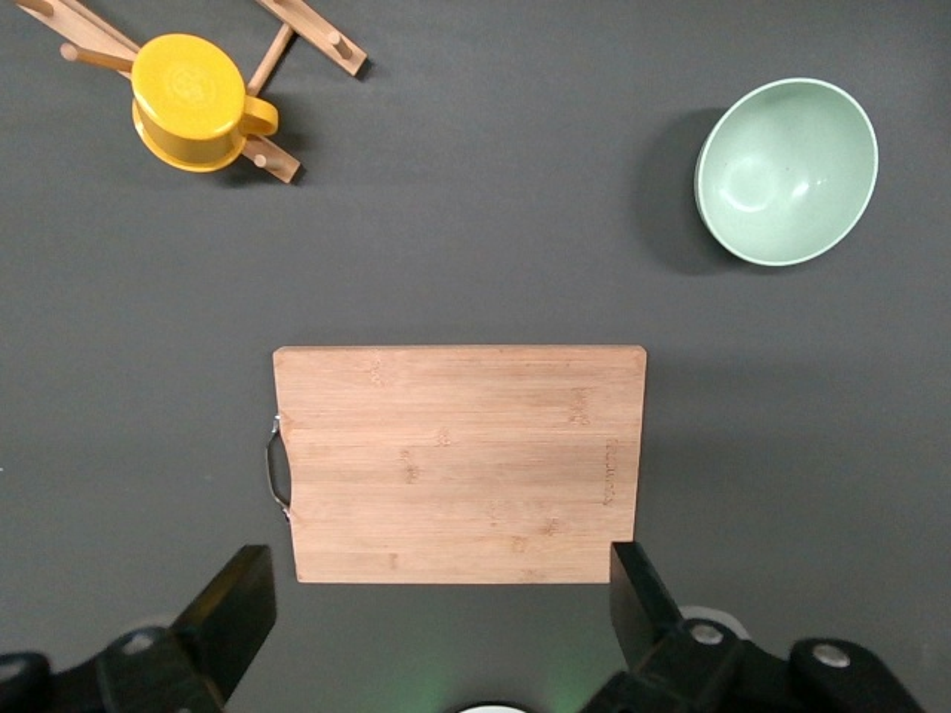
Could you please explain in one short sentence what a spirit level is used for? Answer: A spirit level is used to check whether a surface is perfectly horizontal or vertical.
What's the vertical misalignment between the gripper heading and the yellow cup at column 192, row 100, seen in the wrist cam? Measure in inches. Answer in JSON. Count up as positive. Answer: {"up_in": 8.4}
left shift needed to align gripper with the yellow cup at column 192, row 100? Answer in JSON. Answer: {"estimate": true}
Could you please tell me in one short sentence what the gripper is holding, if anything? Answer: The gripper does not appear to be holding anything.
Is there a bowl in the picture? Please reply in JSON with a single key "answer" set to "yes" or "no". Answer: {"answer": "yes"}
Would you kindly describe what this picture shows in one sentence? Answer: Two black gripper fingers reach in over a dark gray surface with a wooden cutting board, a light green bowl, and a yellow mug hanging on a wooden rack.
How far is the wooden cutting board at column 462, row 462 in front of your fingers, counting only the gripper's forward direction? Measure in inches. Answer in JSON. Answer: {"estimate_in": 14.4}
